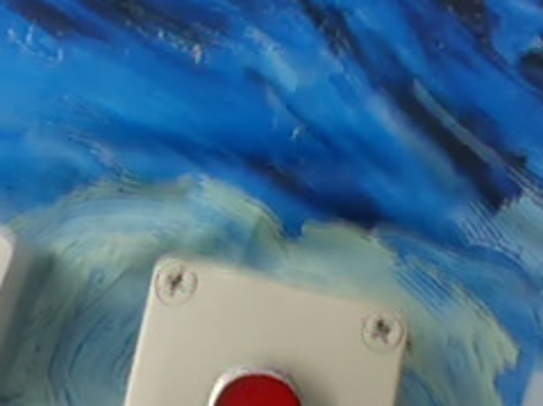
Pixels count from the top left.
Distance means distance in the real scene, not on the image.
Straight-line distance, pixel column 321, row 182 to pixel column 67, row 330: 107 millimeters.
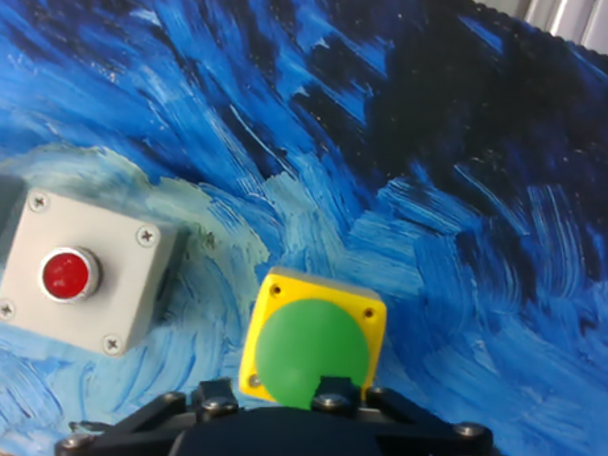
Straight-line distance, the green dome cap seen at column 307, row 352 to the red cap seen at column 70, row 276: 128 millimeters.
